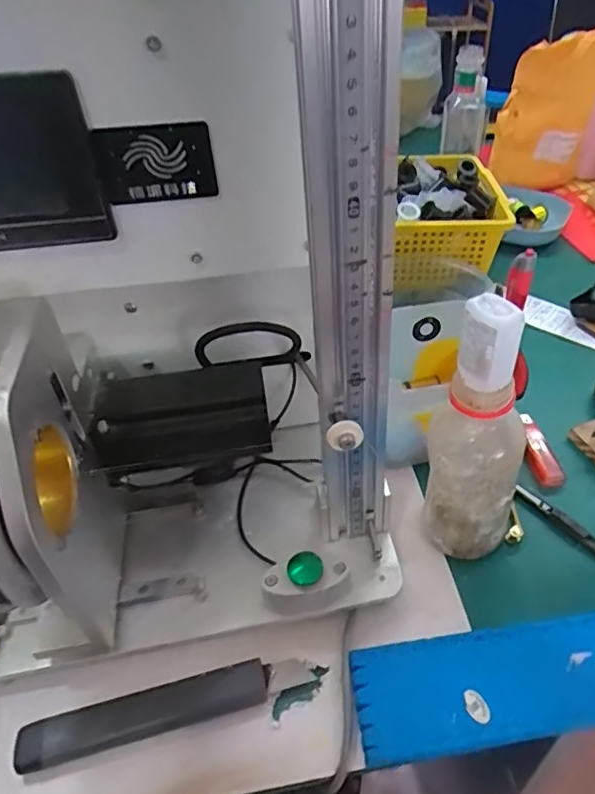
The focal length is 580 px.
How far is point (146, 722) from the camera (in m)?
0.345
